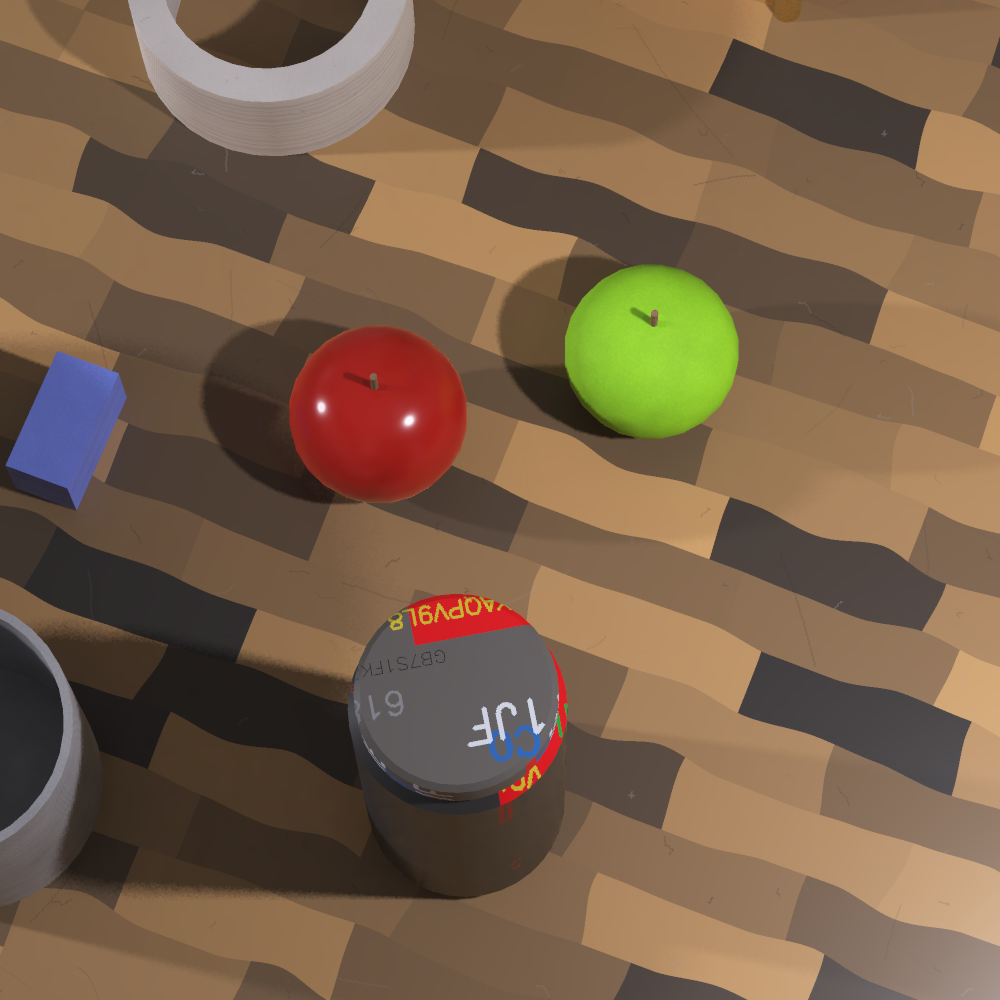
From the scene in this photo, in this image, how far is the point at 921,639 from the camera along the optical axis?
1.229 m

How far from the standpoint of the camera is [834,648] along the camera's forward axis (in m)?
1.228

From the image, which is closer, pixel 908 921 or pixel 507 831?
pixel 507 831

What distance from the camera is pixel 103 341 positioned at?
1266 millimetres

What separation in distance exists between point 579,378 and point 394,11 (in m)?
0.150

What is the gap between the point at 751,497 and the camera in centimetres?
124.6

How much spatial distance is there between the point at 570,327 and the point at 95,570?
18.8cm

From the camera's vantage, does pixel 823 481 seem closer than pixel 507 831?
No

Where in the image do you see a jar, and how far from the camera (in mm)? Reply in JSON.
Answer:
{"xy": [460, 743], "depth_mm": 1062}

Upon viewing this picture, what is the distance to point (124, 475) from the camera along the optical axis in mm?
1251

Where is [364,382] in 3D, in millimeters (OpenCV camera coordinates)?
(-46, -40, 1200)

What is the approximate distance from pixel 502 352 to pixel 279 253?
9.0 cm

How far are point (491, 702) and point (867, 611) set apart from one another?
0.699 ft

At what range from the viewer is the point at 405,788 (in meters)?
1.075

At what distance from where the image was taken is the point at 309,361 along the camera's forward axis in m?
1.218

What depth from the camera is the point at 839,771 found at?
47.84 inches

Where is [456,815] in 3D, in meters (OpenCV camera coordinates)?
(-0.013, 0.097, 1.077)
